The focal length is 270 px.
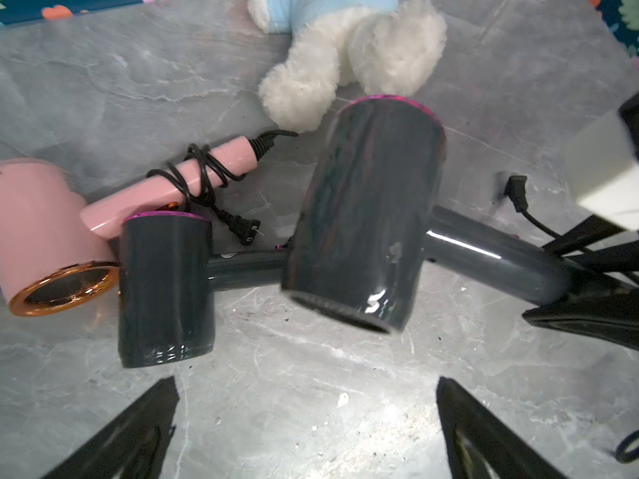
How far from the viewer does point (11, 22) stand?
31.9 cm

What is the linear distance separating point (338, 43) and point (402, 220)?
234 mm

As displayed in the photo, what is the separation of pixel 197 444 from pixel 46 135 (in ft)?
1.14

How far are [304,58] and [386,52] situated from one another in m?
0.09

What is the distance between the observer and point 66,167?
0.28m

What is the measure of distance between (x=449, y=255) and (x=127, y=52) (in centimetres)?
42.7

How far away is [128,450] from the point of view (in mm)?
69

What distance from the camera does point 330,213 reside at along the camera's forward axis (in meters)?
0.15

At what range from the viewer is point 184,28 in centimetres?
35.1

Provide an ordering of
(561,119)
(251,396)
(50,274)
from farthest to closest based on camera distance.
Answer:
(561,119)
(251,396)
(50,274)

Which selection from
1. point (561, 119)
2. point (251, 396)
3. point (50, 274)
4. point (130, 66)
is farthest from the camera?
point (561, 119)

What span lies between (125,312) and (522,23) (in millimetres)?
658

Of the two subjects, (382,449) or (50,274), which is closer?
(50,274)

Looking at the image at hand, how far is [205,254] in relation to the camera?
23.4cm

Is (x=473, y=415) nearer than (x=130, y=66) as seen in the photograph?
Yes

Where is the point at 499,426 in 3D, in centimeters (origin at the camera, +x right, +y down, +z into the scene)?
(4.6, 4.5, 7.0)

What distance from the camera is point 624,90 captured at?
1.431ft

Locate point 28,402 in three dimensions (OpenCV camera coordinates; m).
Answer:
(-0.258, 0.135, 0.226)

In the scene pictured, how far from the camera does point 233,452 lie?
0.785ft

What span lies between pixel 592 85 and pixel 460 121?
246 millimetres

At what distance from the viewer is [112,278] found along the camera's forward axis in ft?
0.82

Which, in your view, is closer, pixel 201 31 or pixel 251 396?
pixel 251 396

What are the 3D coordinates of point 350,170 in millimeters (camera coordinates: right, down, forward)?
(17, -37, 155)
